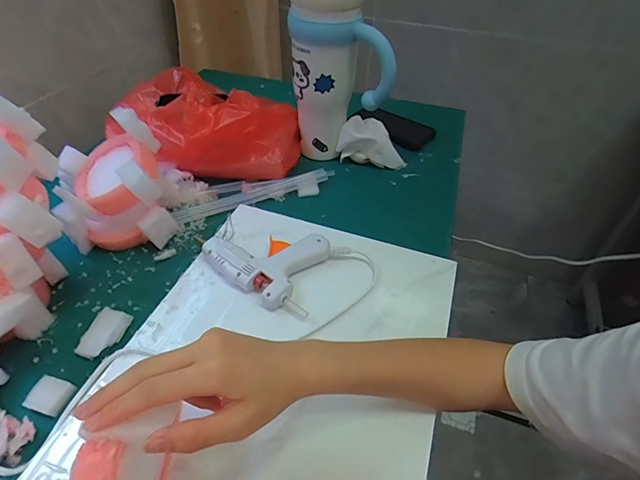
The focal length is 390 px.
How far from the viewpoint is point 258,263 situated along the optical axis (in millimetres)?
436

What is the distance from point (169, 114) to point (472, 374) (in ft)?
1.513

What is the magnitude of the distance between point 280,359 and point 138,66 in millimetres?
826

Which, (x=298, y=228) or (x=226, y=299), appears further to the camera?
(x=298, y=228)

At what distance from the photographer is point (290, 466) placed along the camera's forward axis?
12.44 inches

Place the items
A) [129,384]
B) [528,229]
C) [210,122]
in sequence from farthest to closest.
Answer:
[528,229] → [210,122] → [129,384]

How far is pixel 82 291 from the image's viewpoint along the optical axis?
443mm

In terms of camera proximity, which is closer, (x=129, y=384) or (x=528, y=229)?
(x=129, y=384)

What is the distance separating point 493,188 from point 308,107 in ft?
3.264

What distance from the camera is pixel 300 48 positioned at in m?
0.527

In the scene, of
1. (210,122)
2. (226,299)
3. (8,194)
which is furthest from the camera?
(210,122)

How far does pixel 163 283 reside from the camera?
455 millimetres

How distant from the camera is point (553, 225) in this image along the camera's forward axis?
49.98 inches

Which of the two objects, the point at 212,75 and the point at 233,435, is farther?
the point at 212,75

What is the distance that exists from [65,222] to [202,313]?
0.624 feet

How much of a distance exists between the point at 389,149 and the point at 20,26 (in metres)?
0.603

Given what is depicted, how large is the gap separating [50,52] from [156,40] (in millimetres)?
276

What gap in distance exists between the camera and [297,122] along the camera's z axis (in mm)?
633

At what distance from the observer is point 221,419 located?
0.751 feet

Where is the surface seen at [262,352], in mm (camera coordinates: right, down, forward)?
(-38, 74, 258)

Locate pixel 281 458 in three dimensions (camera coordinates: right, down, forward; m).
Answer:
(-0.031, 0.177, 0.319)

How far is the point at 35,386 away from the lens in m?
0.351

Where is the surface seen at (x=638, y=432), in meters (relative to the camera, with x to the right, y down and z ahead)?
(0.204, 0.124, 0.252)
